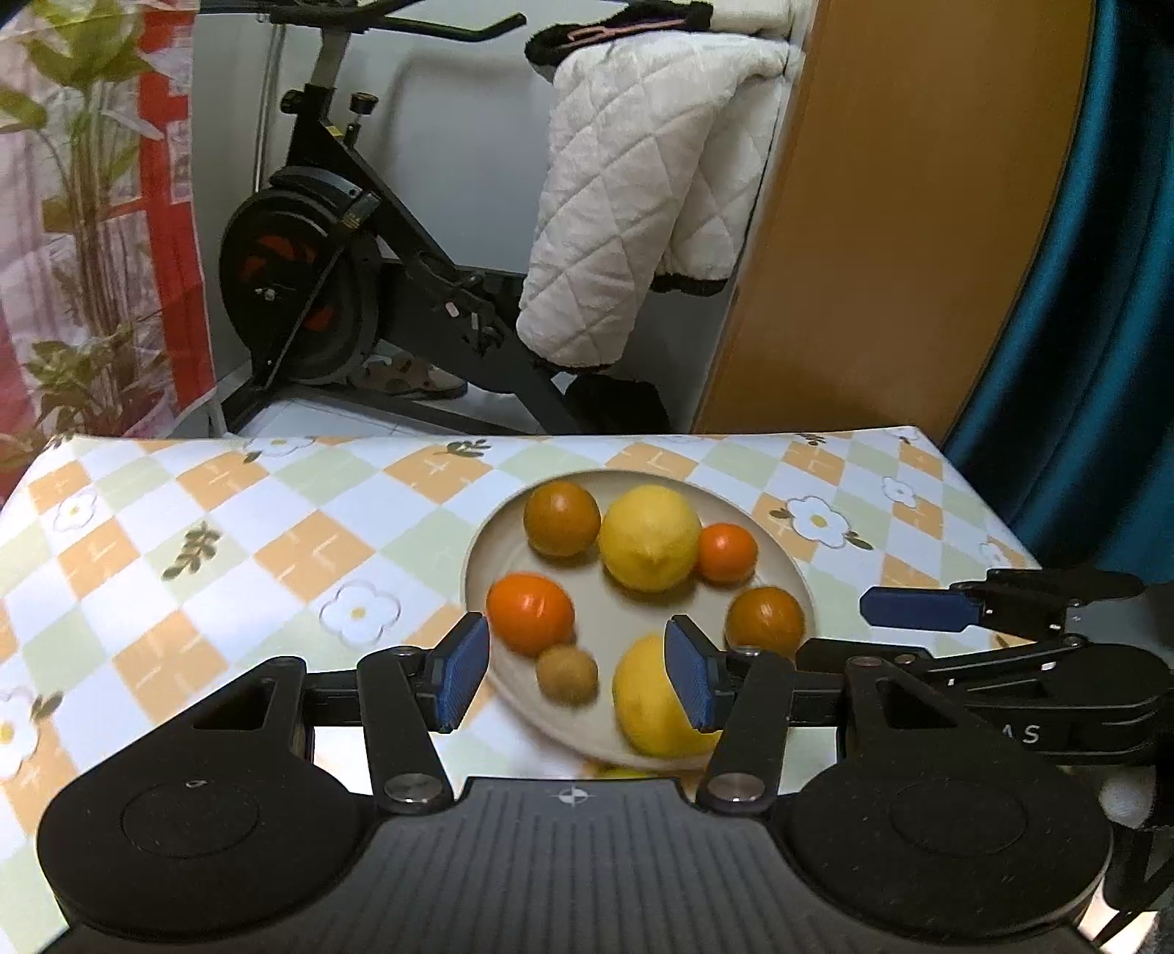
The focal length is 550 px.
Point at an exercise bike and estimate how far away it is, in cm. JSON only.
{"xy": [312, 293], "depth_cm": 97.6}
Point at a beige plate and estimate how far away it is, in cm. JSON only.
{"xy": [613, 617], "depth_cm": 29.4}
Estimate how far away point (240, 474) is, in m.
0.332
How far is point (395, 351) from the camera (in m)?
1.254
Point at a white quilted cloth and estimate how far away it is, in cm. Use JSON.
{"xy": [662, 124], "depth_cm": 54.1}
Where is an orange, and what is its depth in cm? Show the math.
Location: (527, 607)
Opposite edges: (530, 573), (530, 656)
Apparent size = 656 - 573 = 83 px
Actual size ≈ 4.0 cm
Distance from the camera = focal length × actual size / apparent size = 550 × 4.0 / 83 = 26.5 cm
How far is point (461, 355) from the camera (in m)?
1.047
